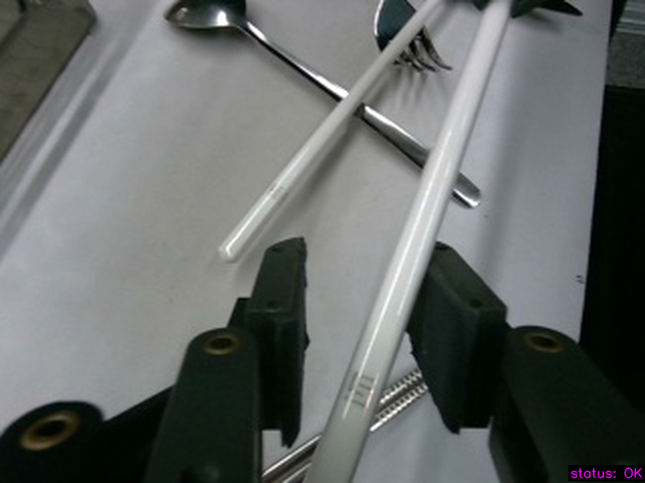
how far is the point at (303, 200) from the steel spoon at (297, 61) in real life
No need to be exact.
Just about 0.07 m.
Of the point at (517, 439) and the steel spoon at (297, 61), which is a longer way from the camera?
The steel spoon at (297, 61) is more distant.
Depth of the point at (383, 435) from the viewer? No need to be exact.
I'd estimate 0.14 m.
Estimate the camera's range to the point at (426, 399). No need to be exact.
The point at (426, 399) sits about 0.15 m away.
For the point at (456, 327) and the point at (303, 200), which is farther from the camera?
The point at (303, 200) is further away.
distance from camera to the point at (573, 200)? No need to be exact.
Around 0.17 m.
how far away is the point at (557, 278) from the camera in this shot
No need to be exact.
It's 0.16 m away.
